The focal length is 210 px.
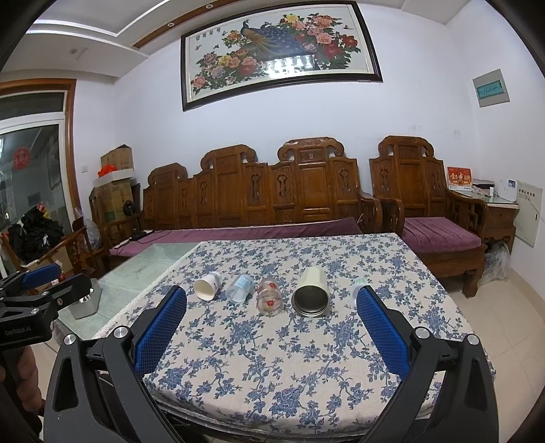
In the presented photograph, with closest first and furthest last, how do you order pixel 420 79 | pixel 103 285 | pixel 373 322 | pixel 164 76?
1. pixel 373 322
2. pixel 103 285
3. pixel 420 79
4. pixel 164 76

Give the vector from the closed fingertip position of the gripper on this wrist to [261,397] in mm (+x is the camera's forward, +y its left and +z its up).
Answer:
(145, 19, -251)

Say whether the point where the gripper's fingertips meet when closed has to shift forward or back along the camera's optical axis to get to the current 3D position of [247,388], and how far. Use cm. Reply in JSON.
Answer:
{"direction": "forward", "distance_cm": 16.6}

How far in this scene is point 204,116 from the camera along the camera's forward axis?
65.35 inches

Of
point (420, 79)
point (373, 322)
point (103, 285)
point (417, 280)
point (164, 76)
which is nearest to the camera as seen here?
point (373, 322)

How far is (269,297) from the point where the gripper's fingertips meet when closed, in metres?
0.439

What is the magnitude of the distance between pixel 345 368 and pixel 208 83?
2.156m

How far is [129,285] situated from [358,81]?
6.660 feet

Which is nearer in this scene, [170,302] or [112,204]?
[170,302]

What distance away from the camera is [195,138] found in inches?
68.59

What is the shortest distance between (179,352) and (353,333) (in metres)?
0.390

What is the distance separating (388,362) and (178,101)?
2.294 meters

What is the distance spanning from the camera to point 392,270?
59.3 centimetres

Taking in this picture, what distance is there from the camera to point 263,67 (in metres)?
1.411

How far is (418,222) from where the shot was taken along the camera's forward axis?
1203 millimetres

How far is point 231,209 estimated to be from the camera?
1.743m

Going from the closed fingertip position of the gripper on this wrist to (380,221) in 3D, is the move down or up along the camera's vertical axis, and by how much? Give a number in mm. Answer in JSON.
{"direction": "up", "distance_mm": 77}

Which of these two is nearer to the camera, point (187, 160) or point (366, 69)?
point (366, 69)

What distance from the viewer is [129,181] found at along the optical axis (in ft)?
6.212

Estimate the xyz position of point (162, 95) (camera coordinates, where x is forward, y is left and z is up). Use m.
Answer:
(1.667, 1.146, 1.412)

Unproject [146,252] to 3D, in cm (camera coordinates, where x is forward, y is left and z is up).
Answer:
(105.0, 72.0, -13.1)

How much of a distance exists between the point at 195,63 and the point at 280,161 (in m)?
1.364

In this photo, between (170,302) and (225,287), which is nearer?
(170,302)

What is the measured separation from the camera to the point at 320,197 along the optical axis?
156.6 cm

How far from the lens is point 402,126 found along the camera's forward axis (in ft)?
4.318

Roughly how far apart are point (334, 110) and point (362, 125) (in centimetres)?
25.2

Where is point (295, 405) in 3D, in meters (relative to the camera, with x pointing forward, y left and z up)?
(0.253, -0.039, -0.289)
